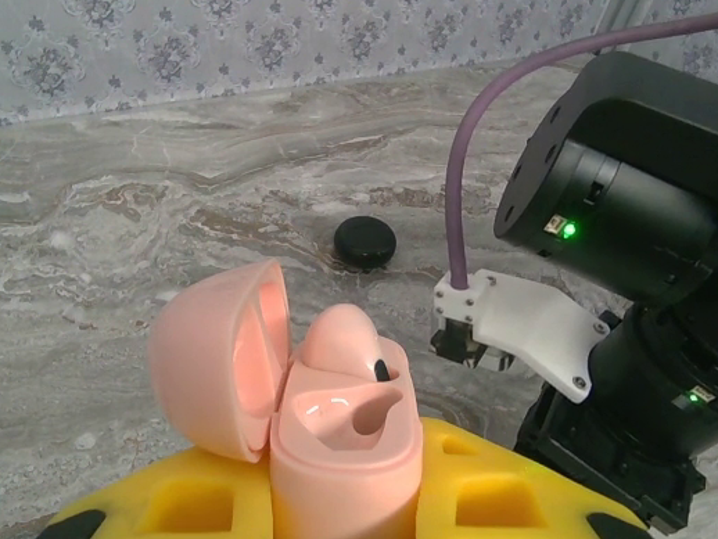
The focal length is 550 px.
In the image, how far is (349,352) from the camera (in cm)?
8.8

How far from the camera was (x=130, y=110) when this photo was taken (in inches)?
21.07

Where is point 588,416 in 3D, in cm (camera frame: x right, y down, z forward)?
(9.6, 6.2, 23.4)

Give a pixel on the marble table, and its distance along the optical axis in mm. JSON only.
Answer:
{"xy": [94, 266], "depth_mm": 391}

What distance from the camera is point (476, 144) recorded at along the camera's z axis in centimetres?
58.0

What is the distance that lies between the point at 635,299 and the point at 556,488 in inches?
5.50

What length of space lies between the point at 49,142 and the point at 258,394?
507 millimetres

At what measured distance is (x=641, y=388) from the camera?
0.21m

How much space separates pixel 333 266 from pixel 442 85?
352 millimetres

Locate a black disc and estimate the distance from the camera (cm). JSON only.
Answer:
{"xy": [366, 241], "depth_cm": 42.6}

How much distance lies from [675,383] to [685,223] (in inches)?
2.67

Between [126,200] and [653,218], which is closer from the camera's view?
[653,218]

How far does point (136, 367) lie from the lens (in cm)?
34.0

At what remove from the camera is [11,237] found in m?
0.40

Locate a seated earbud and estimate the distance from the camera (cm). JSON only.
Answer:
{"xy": [341, 341], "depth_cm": 8.8}

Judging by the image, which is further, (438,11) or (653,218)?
(438,11)

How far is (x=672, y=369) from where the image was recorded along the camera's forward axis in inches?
7.94

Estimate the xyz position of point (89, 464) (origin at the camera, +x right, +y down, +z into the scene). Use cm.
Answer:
(-14.9, 10.8, 29.5)

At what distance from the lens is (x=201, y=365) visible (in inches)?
2.55

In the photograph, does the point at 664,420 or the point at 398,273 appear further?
the point at 398,273

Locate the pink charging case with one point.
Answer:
(336,451)
